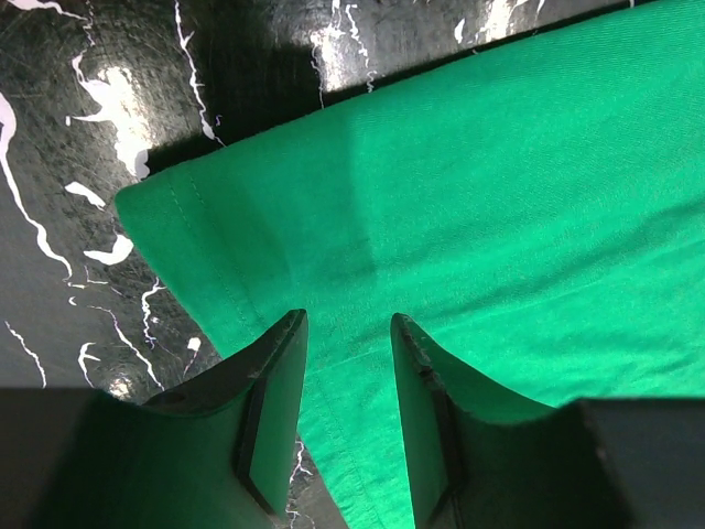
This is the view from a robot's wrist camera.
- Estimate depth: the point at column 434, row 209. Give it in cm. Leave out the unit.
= 15.5
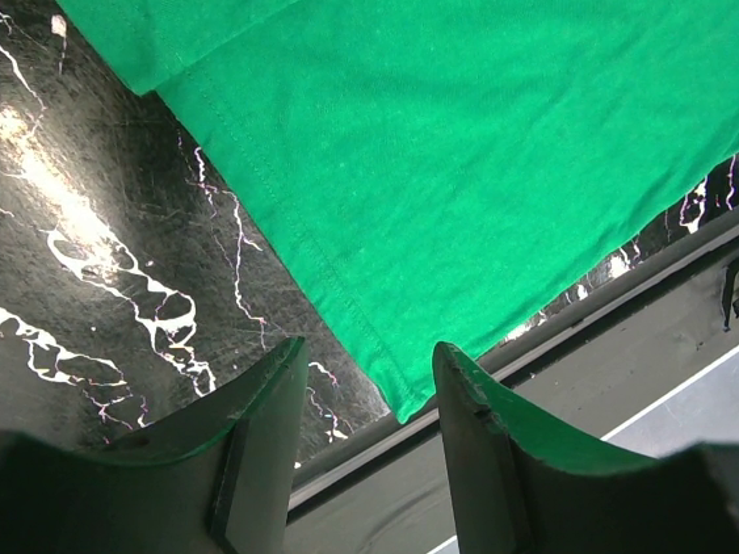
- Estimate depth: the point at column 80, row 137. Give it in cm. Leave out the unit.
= 19.8
